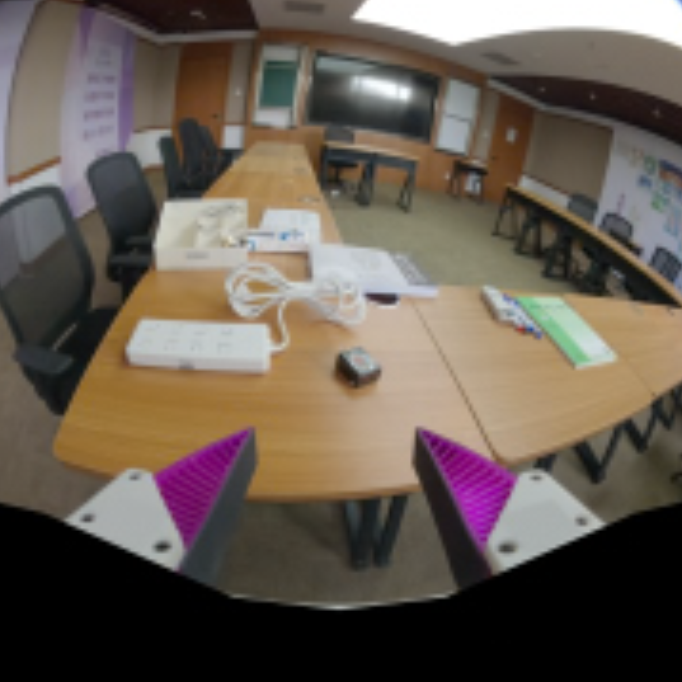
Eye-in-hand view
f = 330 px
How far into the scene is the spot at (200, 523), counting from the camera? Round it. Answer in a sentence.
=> The camera sees the spot at (200, 523) at a depth of 3 inches.
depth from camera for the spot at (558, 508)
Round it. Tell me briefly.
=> The scene depth at the spot at (558, 508) is 3 inches.
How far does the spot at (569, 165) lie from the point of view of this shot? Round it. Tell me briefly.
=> The spot at (569, 165) is at a depth of 179 inches.
